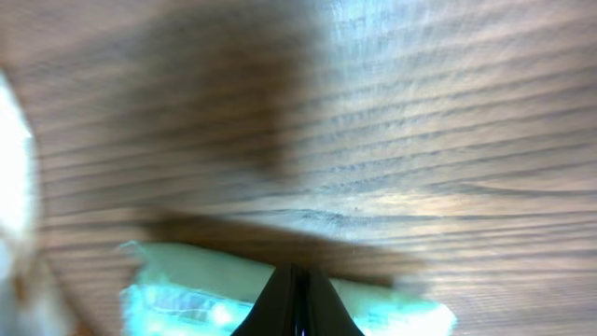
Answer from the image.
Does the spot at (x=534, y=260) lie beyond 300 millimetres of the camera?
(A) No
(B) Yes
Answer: A
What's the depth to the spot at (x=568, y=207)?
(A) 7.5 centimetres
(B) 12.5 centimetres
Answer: B
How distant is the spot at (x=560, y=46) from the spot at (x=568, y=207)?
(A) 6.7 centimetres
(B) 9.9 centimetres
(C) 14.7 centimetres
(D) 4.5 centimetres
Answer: A
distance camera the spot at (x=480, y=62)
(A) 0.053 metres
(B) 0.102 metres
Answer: B
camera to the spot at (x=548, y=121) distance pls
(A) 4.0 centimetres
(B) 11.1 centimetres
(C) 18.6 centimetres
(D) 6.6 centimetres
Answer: B
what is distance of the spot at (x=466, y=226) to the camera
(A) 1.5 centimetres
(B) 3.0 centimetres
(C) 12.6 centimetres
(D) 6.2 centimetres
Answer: C
